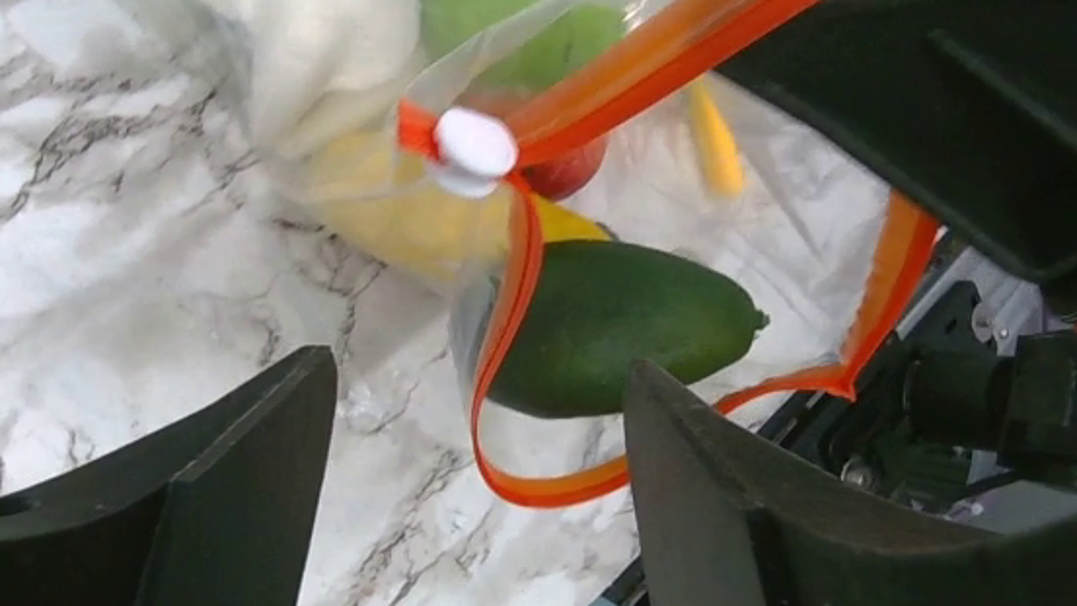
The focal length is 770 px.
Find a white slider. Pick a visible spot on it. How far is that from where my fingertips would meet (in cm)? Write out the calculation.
Where the fingertips would meet: at (473, 378), depth ≈ 14.9 cm
White slider: at (476, 145), depth ≈ 13.7 cm
Ahead = object depth − fingertip depth = 13.7 − 14.9 = -1.2 cm
Right of the fingertips ≈ 0.1 cm
Down from the fingertips ≈ -4.3 cm
Distance = √(ahead² + right² + down²) = √((-1.2)² + 0.1² + (-4.3)²) = 4.5 cm
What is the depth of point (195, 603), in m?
0.09
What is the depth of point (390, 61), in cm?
25.4
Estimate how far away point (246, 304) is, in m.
0.30
